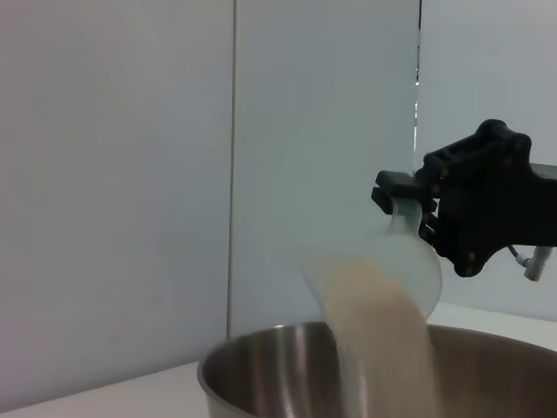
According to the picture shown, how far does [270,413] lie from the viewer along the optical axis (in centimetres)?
39.0

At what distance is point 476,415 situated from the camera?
40.1 centimetres

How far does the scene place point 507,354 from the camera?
405 millimetres

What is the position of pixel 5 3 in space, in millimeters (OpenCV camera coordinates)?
(-206, -156, 489)

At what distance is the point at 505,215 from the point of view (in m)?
0.38

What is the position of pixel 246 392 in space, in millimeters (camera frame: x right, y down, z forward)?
(-19, 108, 380)

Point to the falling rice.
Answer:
(381, 353)

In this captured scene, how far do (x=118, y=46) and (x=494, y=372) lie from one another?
1.324 feet

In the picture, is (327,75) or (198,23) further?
(327,75)

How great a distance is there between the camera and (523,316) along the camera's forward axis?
862mm

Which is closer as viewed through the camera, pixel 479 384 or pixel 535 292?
pixel 479 384

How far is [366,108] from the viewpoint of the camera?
2.837 feet

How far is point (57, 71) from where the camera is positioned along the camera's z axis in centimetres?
52.4

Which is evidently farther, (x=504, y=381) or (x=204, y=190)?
(x=204, y=190)

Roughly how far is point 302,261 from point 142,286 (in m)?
0.23

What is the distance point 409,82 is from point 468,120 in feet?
0.35

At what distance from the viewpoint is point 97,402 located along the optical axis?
52.9 cm

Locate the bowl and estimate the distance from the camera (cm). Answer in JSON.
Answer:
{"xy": [549, 395], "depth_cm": 37.2}

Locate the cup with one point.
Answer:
(408, 248)

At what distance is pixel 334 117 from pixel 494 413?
0.49 m
